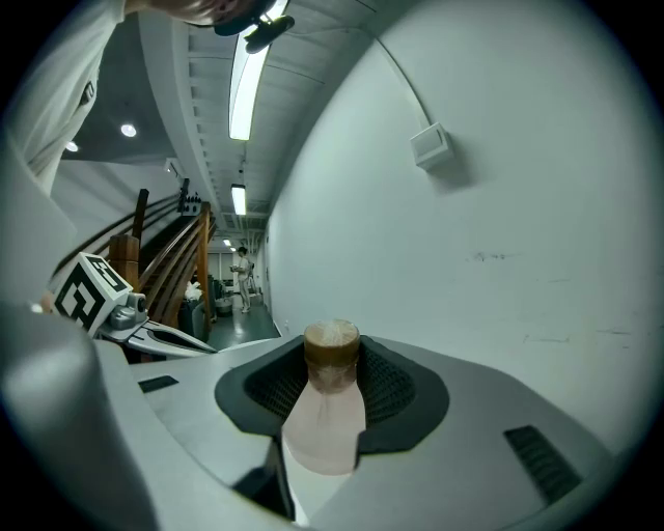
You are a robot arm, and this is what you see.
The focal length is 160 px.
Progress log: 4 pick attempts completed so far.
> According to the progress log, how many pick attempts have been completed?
4 pick attempts
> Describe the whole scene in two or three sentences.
A gripper with dark, textured fingers holds a pale pinkish object with a brown top in an indoor space. A plain wall fills the right side, while a cube with a black-and-white marker and a wooden staircase are on the left. A person stands further back along the corridor, under long ceiling lights.
> What distance is the brown cork-like cap at pixel 333,345 from the camera at (metres)?
0.080
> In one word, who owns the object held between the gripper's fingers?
Unknown; the photo can't show who owns it.
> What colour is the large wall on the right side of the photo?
White
> How far from the camera would you say the spot at pixel 195,252 is (metres)?
2.459
> How far off is the spot at pixel 332,331 from whoever took this picture (metres)?
0.091
